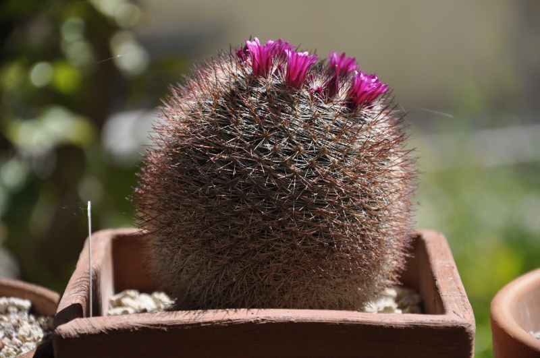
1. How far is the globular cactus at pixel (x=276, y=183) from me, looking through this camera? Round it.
approximately 32 centimeters
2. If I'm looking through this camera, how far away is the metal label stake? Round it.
approximately 35 centimeters
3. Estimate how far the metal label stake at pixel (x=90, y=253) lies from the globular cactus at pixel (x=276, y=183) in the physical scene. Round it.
approximately 8 centimeters
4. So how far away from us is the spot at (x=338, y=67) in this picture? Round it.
approximately 35 centimeters
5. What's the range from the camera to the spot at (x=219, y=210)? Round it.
approximately 32 centimeters
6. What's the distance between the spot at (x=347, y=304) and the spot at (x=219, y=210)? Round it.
approximately 7 centimeters
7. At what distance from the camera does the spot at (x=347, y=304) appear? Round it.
approximately 34 centimeters
